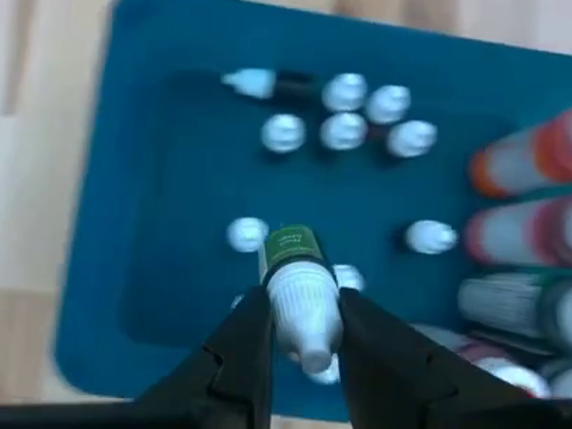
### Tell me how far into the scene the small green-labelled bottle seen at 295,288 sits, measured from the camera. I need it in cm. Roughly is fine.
About 10 cm.

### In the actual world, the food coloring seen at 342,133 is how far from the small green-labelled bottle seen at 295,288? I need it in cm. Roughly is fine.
About 15 cm.

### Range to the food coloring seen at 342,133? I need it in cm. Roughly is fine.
About 24 cm.

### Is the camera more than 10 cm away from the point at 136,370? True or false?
True.

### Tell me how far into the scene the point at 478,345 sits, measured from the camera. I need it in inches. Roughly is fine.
About 8 in.

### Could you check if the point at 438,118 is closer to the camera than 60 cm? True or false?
True.

